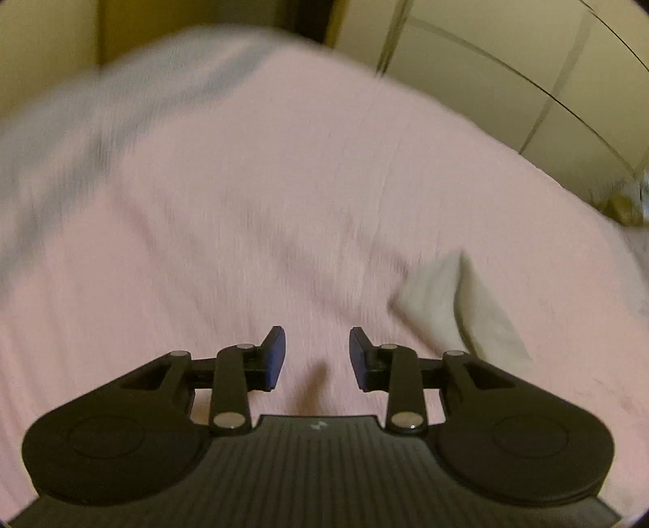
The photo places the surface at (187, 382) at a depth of 3.3 inches.
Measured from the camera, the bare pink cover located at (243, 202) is 9.4 inches away.
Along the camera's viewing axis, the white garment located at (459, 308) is 9.2 inches out.
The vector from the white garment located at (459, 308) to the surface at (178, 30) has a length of 70.5 inches.
